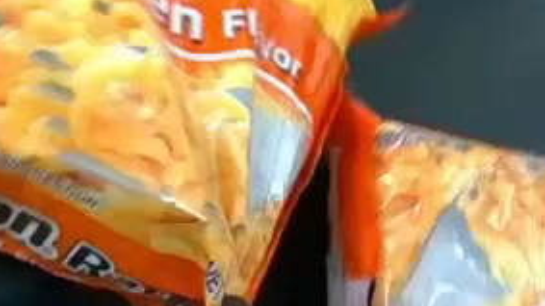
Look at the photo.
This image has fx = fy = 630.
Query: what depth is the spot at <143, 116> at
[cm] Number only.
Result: 9.7
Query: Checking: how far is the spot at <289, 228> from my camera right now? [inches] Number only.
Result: 6.9
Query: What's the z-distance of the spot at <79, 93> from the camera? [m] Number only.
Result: 0.093
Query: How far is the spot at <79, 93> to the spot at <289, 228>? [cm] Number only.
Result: 9.4
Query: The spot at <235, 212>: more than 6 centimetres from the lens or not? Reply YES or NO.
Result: YES.
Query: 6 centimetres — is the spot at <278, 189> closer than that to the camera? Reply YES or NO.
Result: NO.
